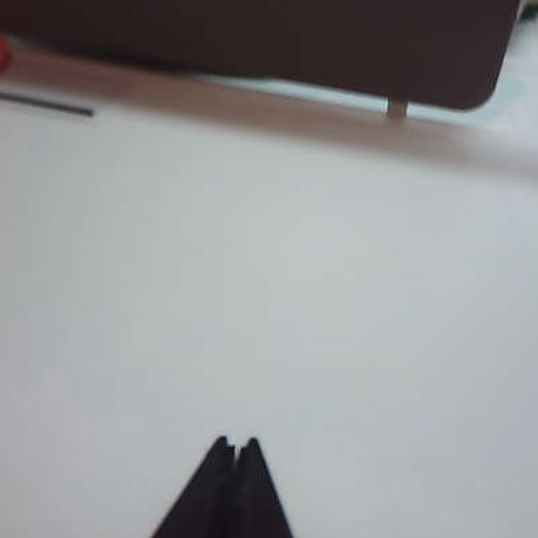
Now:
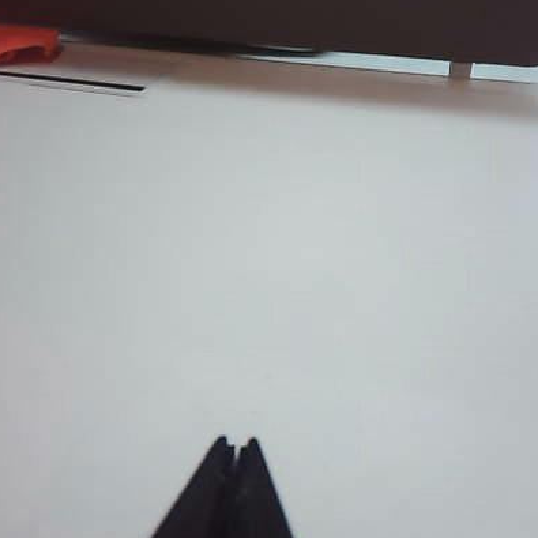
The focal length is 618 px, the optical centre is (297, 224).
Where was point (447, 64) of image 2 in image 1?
[385, 102]
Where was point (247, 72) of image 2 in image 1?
[197, 98]
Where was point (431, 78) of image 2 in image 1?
[367, 114]
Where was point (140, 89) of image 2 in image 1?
[91, 113]
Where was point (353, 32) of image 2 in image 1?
[300, 66]
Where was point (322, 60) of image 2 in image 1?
[267, 88]
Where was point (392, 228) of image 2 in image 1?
[326, 285]
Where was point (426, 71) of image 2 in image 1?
[364, 106]
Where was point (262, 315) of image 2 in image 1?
[204, 378]
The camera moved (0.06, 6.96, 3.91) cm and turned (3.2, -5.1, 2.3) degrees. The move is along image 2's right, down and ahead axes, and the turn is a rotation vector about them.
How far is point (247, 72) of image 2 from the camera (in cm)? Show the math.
Same point in image 1: (197, 98)
Lens distortion: small
Corrected for the turn = (197, 98) rotated by (-3.2, 5.1, -2.3) degrees = (249, 138)
Shift in y = 138 - 72 = 66 px
Pixels from centre = 138 - 224 = -86 px
Depth = (focal length * move down - pixels from centre * move ahead) / shift = (618 * 6.96 - (-86) * 3.91) / 66 = (4301.28 - (-336.26)) / 66 = 4637.54 / 66 = 70.3 cm
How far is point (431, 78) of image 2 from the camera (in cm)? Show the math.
Same point in image 1: (367, 114)
Lens distortion: small
Corrected for the turn = (367, 114) rotated by (-3.2, 5.1, -2.3) degrees = (419, 144)
Shift in y = 144 - 78 = 66 px
Pixels from centre = 144 - 224 = -80 px
Depth = (focal length * move down - pixels from centre * move ahead) / shift = (618 * 6.96 - (-80) * 3.91) / 66 = (4301.28 - (-312.8)) / 66 = 4614.08 / 66 = 69.9 cm
